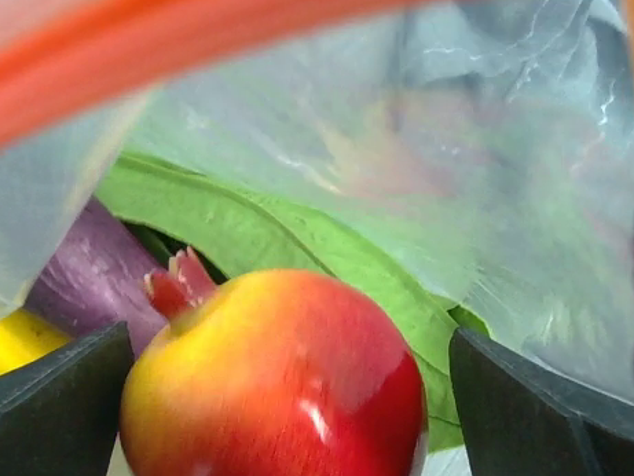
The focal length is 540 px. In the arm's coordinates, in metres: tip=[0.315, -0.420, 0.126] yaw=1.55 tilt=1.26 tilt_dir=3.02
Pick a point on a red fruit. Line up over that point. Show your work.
Red fruit: at (274, 412)
Spot straight below the gripper: (289, 337)
Offset right in the picture ≈ -0.013 m
Offset up in the picture ≈ -0.023 m
Picture right, in the arm's axes = (cos(yaw), sin(yaw)) = (cos(1.55), sin(1.55)) = (0.021, 1.000)
Picture up, in the arm's axes = (-sin(yaw), cos(yaw)) = (-1.000, 0.021)
Move = offset right * picture right + offset up * picture up = -0.013 * (0.021, 1.000) + (-0.023) * (-1.000, 0.021) = (0.023, -0.013) m
New position = tip + move = (0.315, -0.420) + (0.023, -0.013) = (0.338, -0.433) m
Length of the move = sqrt(0.023^2 + (-0.013)^2) = 0.026 m
Lined up to begin with (within 0.02 m)? 0.026 >= 0.02, so no
